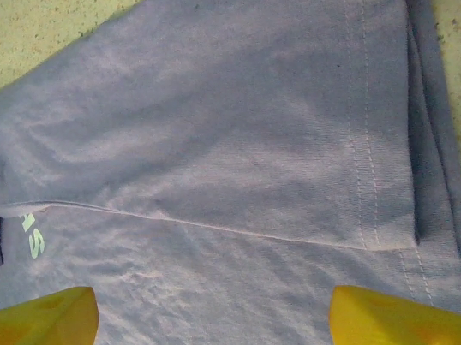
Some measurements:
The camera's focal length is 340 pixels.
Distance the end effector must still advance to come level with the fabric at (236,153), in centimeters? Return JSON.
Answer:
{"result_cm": 10.3}
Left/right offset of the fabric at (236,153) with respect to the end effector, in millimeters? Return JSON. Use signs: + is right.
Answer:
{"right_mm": 14}
